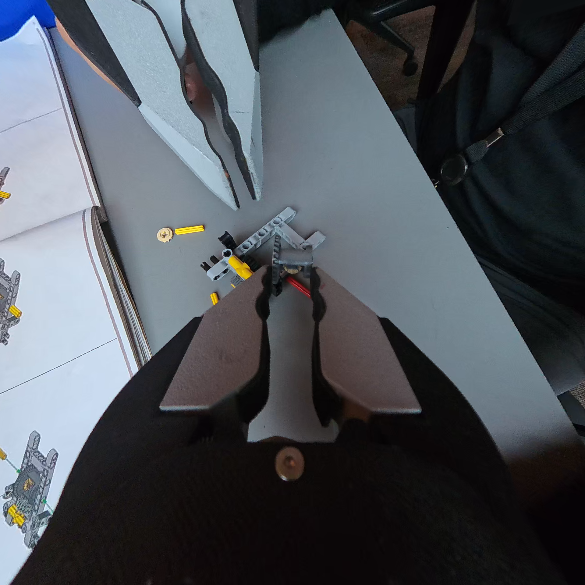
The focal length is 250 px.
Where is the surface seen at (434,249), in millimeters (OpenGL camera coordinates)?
(112, 34, -194)

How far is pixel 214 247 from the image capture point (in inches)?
7.95

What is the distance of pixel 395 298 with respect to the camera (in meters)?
0.185

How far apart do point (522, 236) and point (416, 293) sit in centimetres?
16.2

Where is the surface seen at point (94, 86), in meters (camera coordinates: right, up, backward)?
(-0.205, 0.213, -0.254)

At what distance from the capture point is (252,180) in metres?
0.144

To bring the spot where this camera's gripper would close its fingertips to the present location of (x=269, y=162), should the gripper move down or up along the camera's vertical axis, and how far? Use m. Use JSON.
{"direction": "up", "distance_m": 0.102}

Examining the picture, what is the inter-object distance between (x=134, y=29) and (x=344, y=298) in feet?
0.507

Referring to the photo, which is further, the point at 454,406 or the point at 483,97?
the point at 483,97

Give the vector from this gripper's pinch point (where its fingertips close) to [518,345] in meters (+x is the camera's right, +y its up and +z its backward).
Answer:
(0.159, -0.052, -0.020)

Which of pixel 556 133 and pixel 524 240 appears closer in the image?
pixel 556 133

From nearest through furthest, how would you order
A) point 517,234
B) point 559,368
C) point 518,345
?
point 518,345
point 517,234
point 559,368

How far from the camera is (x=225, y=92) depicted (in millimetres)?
128

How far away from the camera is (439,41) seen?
398mm

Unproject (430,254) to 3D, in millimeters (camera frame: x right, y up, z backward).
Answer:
(109, 30, -193)

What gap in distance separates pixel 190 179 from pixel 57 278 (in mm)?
130

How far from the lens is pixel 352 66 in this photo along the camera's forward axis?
0.812 feet

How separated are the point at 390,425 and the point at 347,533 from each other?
2.5 centimetres

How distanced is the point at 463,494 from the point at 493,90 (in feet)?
1.035

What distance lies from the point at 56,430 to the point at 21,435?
2.4 cm

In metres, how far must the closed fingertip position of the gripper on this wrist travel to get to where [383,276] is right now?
0.080

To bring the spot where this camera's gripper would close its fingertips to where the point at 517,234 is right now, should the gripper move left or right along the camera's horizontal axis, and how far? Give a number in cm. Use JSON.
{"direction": "right", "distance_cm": 22.9}

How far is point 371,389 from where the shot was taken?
6.8 cm

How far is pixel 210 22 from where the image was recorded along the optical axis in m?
0.120

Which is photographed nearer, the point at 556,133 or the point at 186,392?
the point at 186,392

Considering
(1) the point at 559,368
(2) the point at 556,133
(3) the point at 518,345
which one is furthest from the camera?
(1) the point at 559,368

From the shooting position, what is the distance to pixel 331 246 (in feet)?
0.650
